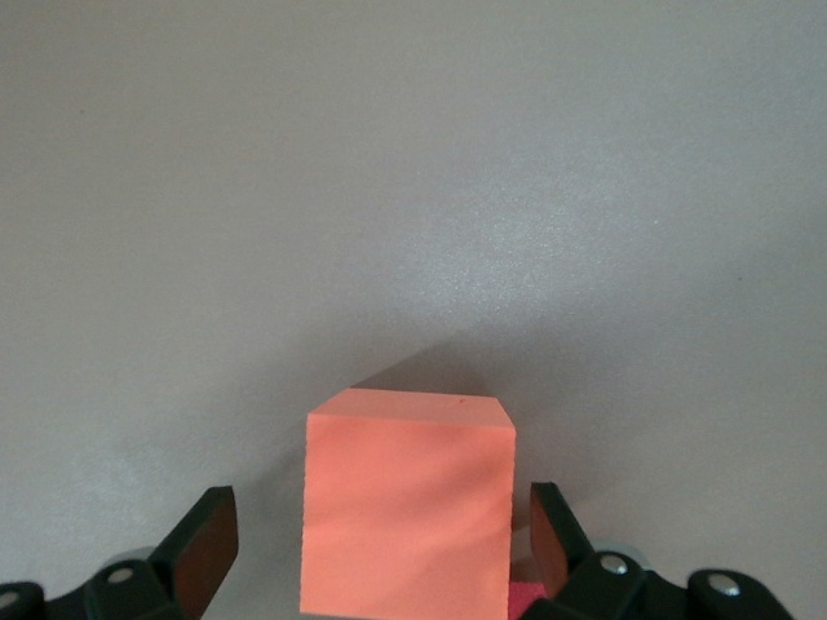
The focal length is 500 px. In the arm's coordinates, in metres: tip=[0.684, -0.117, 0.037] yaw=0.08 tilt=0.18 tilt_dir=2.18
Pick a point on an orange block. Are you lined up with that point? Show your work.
Orange block: pixel (406, 539)
Where the gripper would land: (383, 493)
Error right in the picture ~ 0.009 m
Error up in the picture ~ -0.007 m
Picture right, in the arm's axes = (cos(yaw), sin(yaw)) = (cos(0.08), sin(0.08)) = (0.997, 0.080)
Picture up, in the arm's axes = (-sin(yaw), cos(yaw)) = (-0.080, 0.997)
Move = error right * picture right + error up * picture up = 0.009 * (0.997, 0.080) + (-0.007) * (-0.080, 0.997) = (0.010, -0.006) m
Goal = tip + move = (0.684, -0.117) + (0.010, -0.006) = (0.694, -0.123) m
Length of the move = sqrt(0.010**2 + (-0.006)**2) = 0.012 m
Lined up (within 0.02 m)? 0.012 < 0.02, so yes
